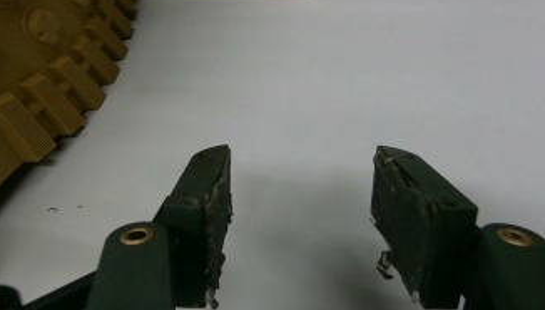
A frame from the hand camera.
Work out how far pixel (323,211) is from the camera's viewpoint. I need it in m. 0.130
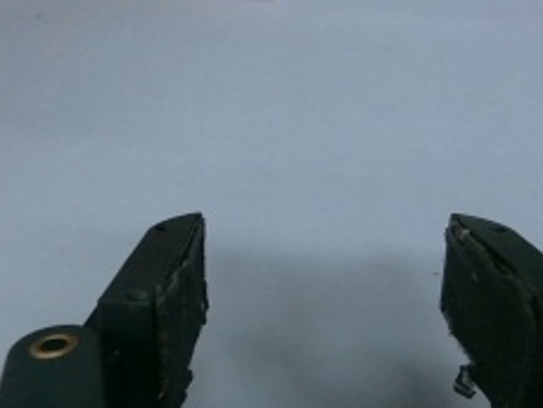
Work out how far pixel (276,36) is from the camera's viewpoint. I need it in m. 0.188
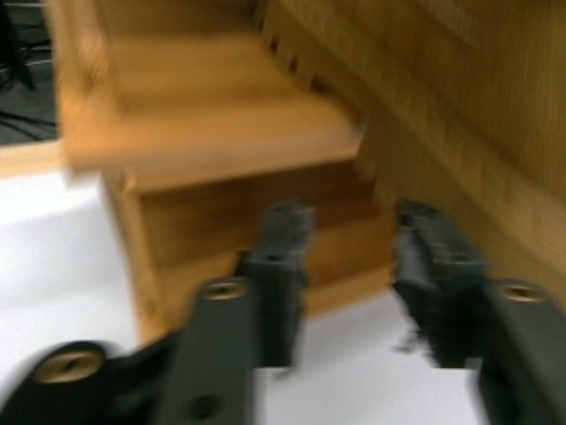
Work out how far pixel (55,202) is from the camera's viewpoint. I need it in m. 0.357
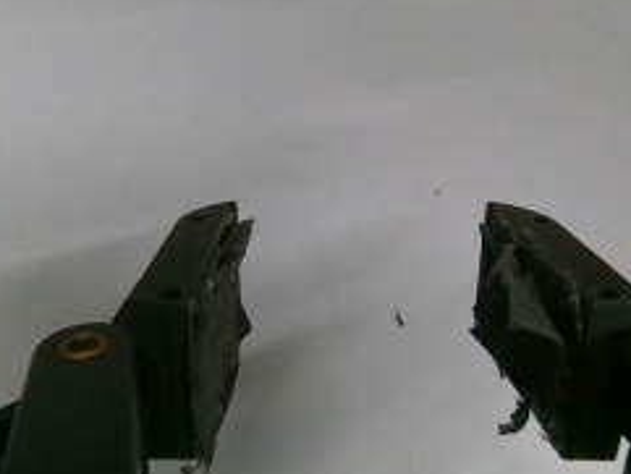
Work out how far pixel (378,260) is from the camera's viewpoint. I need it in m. 0.164
